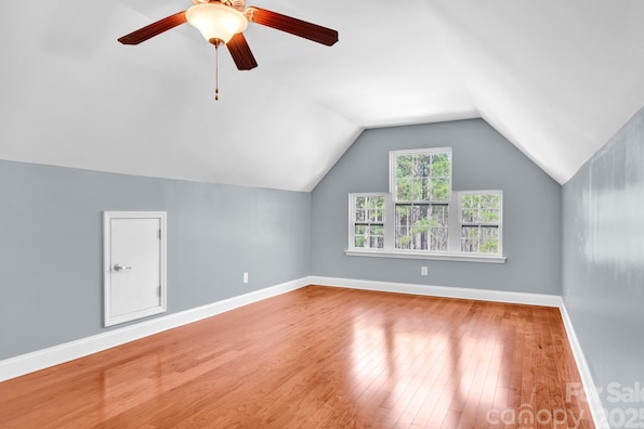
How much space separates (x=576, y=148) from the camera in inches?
115

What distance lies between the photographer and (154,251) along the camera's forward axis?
4380 millimetres

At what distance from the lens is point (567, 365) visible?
3309 mm

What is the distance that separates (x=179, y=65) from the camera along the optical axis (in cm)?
339

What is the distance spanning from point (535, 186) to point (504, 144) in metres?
0.75

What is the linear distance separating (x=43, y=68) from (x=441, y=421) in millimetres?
3557

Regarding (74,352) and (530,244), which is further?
(530,244)

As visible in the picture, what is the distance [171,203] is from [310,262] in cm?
319

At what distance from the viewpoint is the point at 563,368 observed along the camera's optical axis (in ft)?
10.6

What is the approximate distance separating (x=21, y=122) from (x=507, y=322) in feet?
16.9

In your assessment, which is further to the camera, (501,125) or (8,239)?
(501,125)

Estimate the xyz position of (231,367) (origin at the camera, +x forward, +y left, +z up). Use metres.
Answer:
(3.35, 0.77, -1.30)

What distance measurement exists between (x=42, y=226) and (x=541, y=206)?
5853 millimetres

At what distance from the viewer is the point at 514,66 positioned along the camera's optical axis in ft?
7.53

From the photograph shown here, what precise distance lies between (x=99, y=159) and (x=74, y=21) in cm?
141

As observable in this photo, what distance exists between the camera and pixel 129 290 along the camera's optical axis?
411 centimetres

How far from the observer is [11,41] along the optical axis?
252 cm

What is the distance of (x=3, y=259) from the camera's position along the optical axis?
3.13m

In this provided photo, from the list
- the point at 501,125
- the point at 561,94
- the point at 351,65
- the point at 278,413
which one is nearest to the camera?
the point at 561,94

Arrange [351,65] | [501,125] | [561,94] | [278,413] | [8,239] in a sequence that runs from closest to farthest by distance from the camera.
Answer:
[561,94], [278,413], [8,239], [351,65], [501,125]

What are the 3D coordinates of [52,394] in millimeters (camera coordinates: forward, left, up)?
(2884, 1947, -1303)

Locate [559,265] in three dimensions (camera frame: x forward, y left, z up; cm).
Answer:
(534, -327, -71)

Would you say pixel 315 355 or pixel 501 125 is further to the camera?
pixel 501 125
